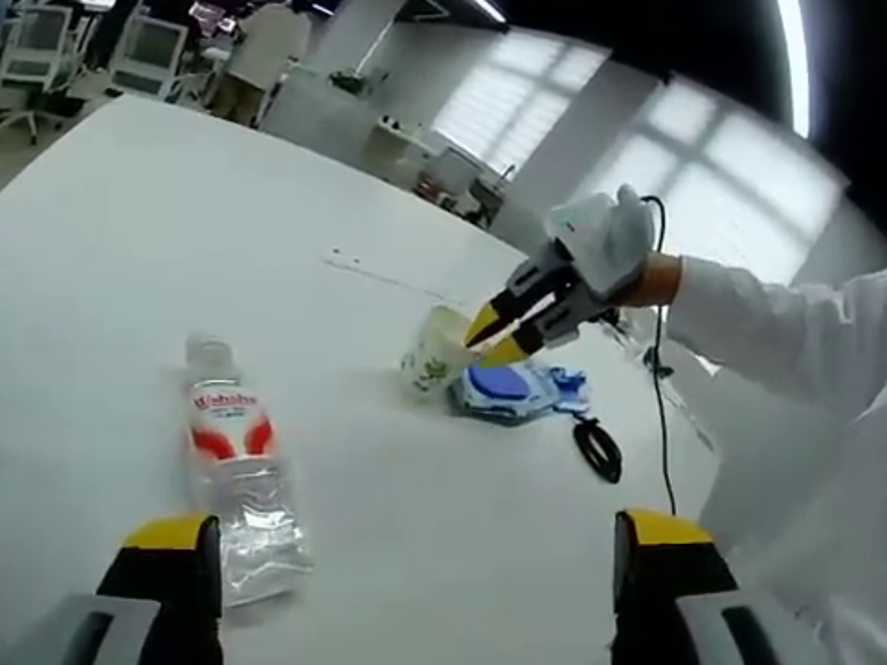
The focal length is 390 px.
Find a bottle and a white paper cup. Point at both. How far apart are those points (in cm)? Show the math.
Bottle: pixel (241, 482), depth ~ 17.0 cm
White paper cup: pixel (436, 360), depth ~ 36.5 cm
Gap in the image plane ~ 11.8 cm
Depth gap = 36.5 - 17.0 = 19.5 cm
Distance = sqrt(gap in the image plane**2 + depth gap**2) = sqrt(11.8**2 + 19.5**2) = 22.8 cm
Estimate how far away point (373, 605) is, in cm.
20.4
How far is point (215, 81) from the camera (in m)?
1.972
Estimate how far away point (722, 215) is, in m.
1.871
